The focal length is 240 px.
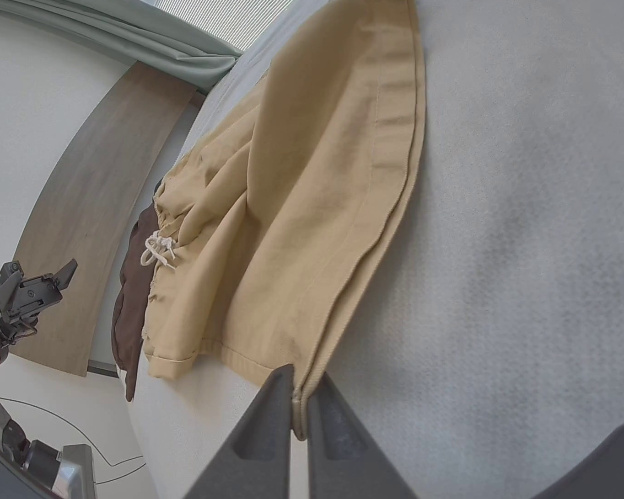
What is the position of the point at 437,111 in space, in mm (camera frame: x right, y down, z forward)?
(56, -60, 89)

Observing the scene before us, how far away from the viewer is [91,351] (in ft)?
2.07

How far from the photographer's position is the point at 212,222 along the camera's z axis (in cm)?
22.2

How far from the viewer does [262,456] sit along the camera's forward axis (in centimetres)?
4.9

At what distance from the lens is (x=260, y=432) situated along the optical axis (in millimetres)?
56

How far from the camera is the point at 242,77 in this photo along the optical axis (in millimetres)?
503

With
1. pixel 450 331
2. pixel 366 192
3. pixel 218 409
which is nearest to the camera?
pixel 450 331

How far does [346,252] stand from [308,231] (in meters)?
0.03

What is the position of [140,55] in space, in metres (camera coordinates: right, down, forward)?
(-0.822, -0.949, 0.768)

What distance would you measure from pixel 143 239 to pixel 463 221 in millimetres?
557

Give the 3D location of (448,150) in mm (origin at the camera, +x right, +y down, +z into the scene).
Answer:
(54, -38, 82)

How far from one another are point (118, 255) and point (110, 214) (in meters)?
0.17

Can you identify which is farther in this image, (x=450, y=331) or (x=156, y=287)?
(x=156, y=287)

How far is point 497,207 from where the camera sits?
0.06 m

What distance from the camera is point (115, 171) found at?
0.78 m

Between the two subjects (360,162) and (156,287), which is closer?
(360,162)

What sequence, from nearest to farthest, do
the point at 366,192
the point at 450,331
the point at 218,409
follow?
the point at 450,331, the point at 366,192, the point at 218,409

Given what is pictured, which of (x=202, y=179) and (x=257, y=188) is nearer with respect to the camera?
(x=257, y=188)

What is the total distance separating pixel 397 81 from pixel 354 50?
34mm

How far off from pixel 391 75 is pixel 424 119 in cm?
3.1

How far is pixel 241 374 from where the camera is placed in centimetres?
12.8

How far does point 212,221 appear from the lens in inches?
8.72

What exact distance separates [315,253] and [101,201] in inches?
41.76
